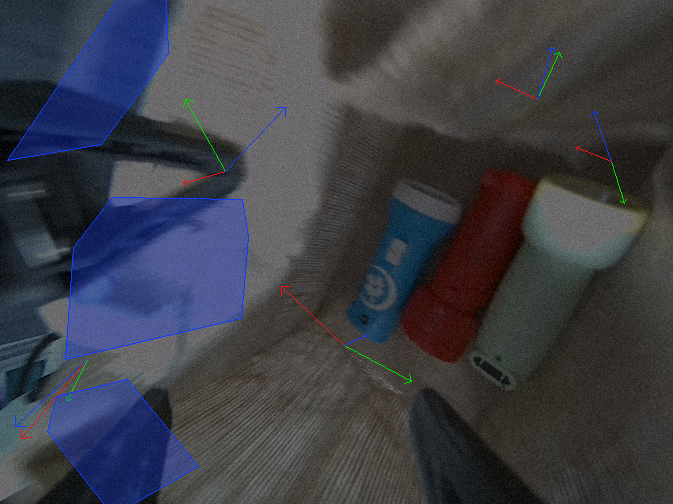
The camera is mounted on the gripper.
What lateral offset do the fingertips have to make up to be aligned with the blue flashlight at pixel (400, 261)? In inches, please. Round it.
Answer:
Right: 3 inches.
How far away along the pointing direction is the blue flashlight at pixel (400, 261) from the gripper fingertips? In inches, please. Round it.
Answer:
Approx. 6 inches.
